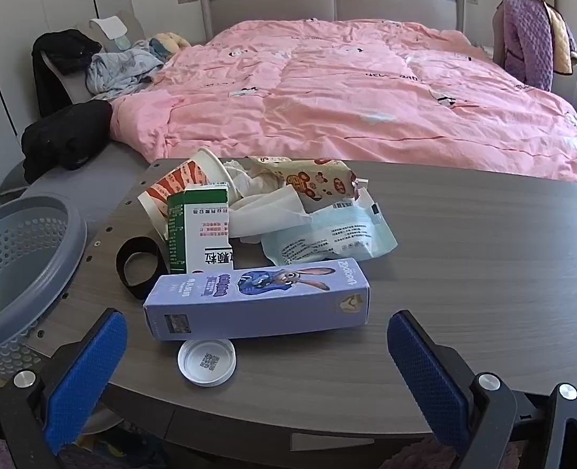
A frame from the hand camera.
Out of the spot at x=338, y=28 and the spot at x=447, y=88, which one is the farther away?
the spot at x=338, y=28
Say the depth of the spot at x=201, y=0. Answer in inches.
around 72.2 in
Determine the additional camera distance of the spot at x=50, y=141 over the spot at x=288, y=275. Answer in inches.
around 16.8 in
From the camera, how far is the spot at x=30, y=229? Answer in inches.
around 14.9 in
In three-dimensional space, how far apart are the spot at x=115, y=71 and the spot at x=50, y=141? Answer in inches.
around 40.0 in
